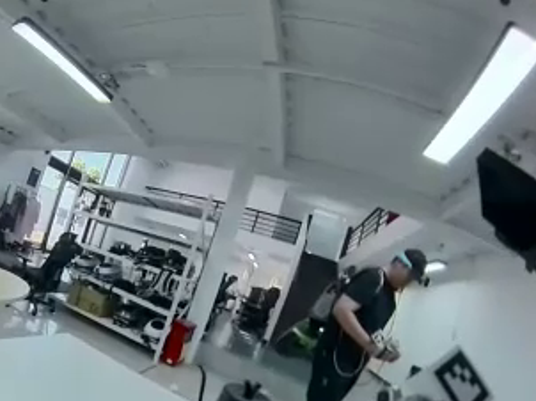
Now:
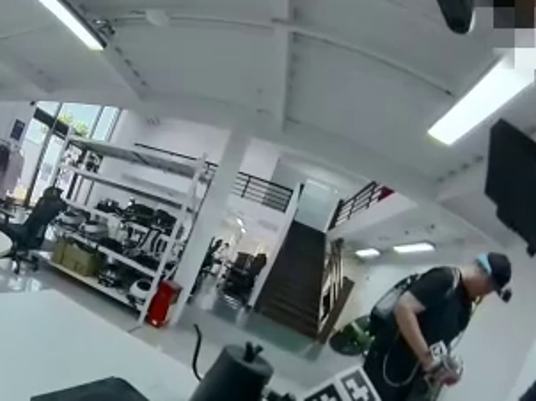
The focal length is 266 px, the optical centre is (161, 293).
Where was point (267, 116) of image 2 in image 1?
[268, 153]
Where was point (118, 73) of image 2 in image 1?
[125, 122]
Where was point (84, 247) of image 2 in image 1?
[99, 289]
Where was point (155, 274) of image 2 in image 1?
[168, 313]
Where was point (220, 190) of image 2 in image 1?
[229, 227]
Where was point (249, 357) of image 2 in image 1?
[248, 394]
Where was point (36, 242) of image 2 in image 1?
[53, 284]
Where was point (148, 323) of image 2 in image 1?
[162, 362]
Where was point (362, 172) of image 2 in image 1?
[365, 199]
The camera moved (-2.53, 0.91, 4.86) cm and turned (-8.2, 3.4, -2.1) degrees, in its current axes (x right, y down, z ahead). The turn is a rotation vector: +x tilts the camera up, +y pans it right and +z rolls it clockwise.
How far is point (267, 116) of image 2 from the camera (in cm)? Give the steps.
In image 1: (268, 153)
Lens distortion: too large to triangulate
Estimated depth ≈ 270.4 cm
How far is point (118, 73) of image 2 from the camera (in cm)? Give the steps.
In image 1: (125, 122)
Lens distortion: too large to triangulate
Estimated depth ≈ 264.4 cm
